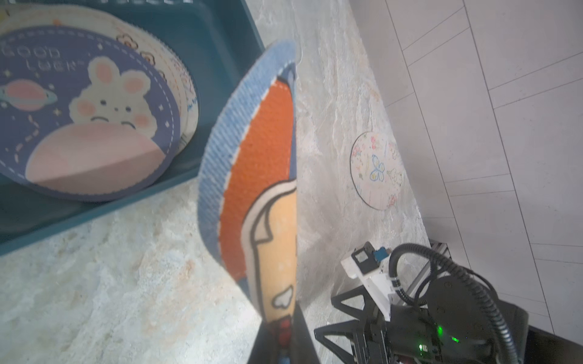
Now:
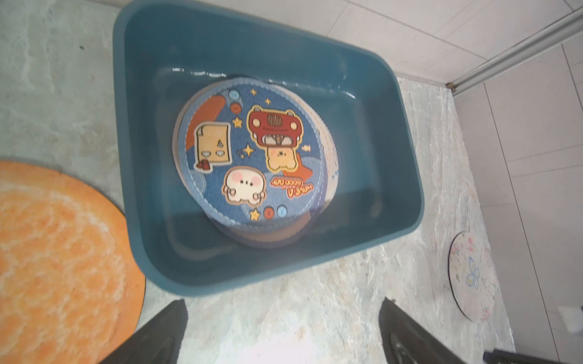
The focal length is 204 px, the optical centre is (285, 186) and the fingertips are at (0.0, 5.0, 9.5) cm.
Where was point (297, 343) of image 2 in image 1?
[187, 275]
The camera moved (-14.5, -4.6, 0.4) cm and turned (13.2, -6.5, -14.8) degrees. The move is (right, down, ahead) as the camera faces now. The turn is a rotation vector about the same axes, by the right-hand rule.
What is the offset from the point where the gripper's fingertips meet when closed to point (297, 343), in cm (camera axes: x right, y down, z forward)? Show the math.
Match in image 1: (187, 275)
Lens distortion: small
Corrected for the turn = (187, 275) rotated by (-13.2, 6.5, 14.8) degrees = (178, 302)
Shift in x = 178 − 297 = -119 px
Pixels from centre = 178 − 285 = -107 px
Depth = (focal length × move right − pixels from centre × move ahead) / shift = (204 × (-14.5) − (-107) × 0.4) / (-119) = (-2958 − (-42.8)) / (-119) = -2915.2 / (-119) = 24.5 cm
Right of the camera ≈ 1.4 cm
Down from the camera ≈ 17.6 cm
Offset = (right, down, depth) − fingertips = (1.4, 17.6, 24.5) − (0.0, 5.0, 9.5) = (1.4, 12.6, 15.0) cm
Between the fingers? no
